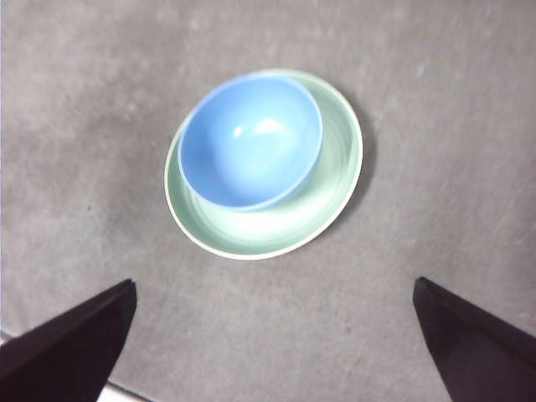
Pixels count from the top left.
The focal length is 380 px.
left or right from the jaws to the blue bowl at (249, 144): left
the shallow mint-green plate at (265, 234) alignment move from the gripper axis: 0.010 meters to the left / 0.089 meters down
